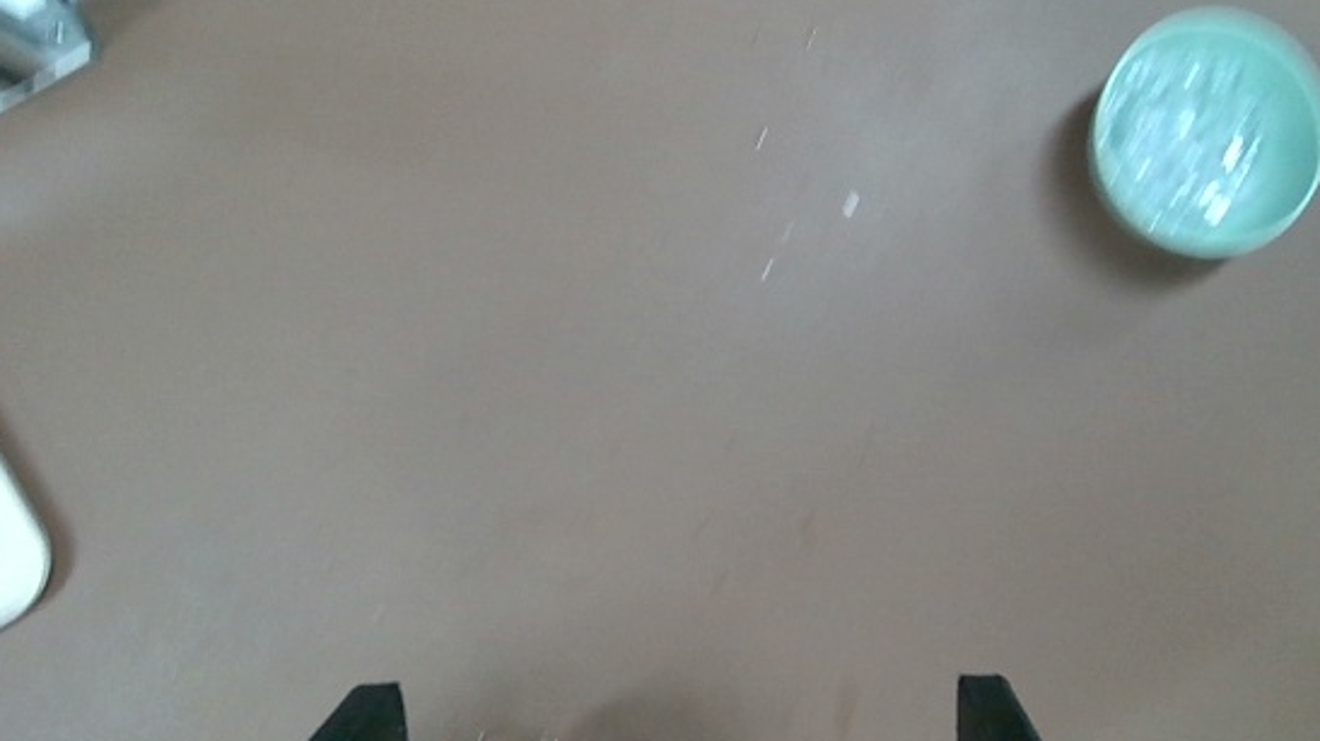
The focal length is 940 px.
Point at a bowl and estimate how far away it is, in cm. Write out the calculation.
Location: (1210, 136)
Opposite edges: (1107, 80), (1317, 185)
Apparent size = sqrt((1317 - 1107)^2 + (185 - 80)^2) = 235 px
Actual size ≈ 13.2 cm
Distance = focal length * actual size / apparent size = 940 * 13.2 / 235 = 52.8 cm
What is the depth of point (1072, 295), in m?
0.573
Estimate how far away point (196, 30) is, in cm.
55.8
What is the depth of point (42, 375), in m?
0.547
